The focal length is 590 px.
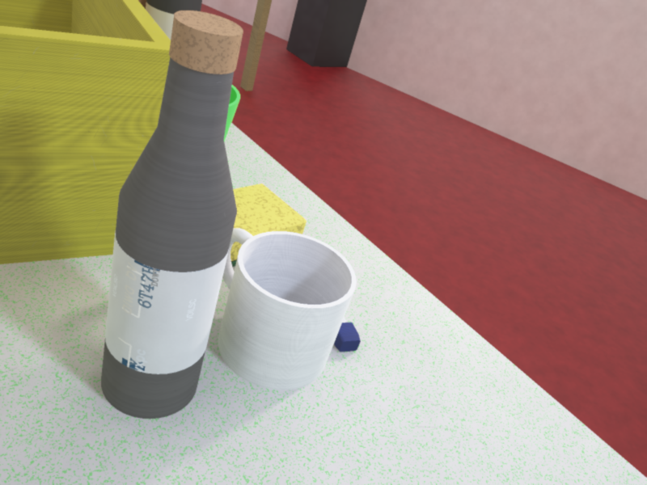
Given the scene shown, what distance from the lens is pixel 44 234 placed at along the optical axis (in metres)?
0.431

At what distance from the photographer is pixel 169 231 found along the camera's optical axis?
0.924ft

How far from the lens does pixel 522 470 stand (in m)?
0.405

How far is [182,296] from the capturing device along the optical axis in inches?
12.07

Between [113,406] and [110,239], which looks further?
[110,239]

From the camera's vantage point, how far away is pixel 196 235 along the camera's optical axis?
0.287 meters

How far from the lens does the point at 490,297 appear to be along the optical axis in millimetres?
2040

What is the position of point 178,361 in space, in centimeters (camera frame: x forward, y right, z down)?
(33.6, -8.3, 6.8)

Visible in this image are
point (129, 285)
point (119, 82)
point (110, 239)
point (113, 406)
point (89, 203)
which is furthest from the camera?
point (110, 239)

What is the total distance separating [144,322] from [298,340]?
105 mm

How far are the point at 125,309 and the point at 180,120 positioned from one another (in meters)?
0.111

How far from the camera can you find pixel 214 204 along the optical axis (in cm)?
28.8

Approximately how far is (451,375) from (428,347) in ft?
0.100

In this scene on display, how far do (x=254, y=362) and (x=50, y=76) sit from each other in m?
0.223

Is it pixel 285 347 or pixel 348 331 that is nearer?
pixel 285 347

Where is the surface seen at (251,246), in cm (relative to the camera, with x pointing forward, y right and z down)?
(40.7, -5.0, 0.3)

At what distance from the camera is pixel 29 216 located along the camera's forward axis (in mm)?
417

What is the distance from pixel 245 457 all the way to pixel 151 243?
150mm

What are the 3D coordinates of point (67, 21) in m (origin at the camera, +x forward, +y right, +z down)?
(0.619, -0.269, -0.232)

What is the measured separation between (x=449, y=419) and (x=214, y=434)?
0.170 m

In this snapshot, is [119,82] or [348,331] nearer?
[119,82]

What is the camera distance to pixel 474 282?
2093mm

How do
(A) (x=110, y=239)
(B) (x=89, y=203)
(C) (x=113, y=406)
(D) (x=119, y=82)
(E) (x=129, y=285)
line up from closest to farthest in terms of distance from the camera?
1. (E) (x=129, y=285)
2. (C) (x=113, y=406)
3. (D) (x=119, y=82)
4. (B) (x=89, y=203)
5. (A) (x=110, y=239)
